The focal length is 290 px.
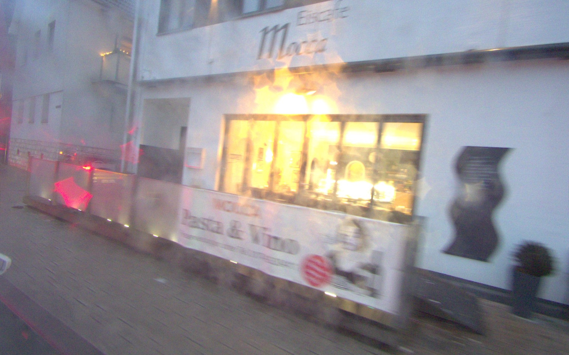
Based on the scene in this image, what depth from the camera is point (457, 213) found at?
14.3 ft

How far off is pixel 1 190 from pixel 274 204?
9.64 metres

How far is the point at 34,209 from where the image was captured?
21.5 feet

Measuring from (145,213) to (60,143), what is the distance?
9.32m

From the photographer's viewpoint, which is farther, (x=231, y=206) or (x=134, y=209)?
(x=134, y=209)

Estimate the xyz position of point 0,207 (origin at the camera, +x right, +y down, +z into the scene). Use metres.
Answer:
(-6.33, 0.47, 6.48)

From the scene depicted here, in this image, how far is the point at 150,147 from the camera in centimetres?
857

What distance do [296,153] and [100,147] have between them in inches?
331

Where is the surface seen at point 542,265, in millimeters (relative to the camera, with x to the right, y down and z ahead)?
(3090, 930, 3522)

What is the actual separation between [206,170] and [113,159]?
820 cm

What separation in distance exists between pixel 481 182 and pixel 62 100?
13769 millimetres

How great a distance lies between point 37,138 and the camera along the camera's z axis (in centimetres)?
1298

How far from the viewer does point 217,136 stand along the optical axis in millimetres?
6828

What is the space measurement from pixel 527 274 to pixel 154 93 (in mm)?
8706

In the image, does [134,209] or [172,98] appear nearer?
[134,209]

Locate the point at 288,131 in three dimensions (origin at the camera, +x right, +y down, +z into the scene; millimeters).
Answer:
(113, -1935, 10920)

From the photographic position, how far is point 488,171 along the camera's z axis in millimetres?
4189

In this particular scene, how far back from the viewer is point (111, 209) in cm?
507

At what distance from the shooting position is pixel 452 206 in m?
4.40

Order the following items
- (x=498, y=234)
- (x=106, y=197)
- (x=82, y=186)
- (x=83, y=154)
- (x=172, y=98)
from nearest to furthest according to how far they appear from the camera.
(x=498, y=234), (x=106, y=197), (x=82, y=186), (x=172, y=98), (x=83, y=154)

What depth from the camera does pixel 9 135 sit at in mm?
16456

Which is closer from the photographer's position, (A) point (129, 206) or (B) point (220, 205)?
(B) point (220, 205)

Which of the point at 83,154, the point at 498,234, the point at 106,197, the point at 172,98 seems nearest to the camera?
the point at 498,234
